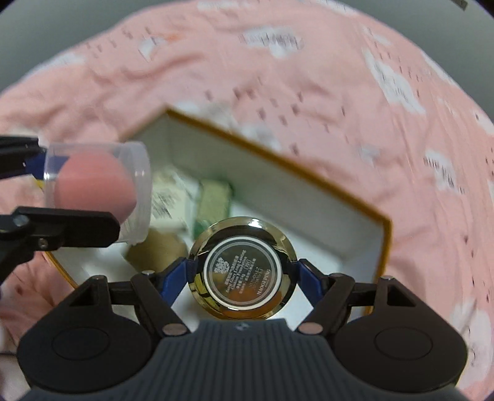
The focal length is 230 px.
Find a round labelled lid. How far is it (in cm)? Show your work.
Pixel: (244, 274)
Opposite edges: (193, 267), (293, 268)
Size in the image = sqrt((293 - 193)^2 + (268 - 267)^2) = 100 px
True size ≈ 5.7 cm
Depth = focal length * true size / size in the image = 230 * 5.7 / 100 = 13.1 cm
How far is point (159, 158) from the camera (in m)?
0.295
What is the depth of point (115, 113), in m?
0.341
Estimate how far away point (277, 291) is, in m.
0.126
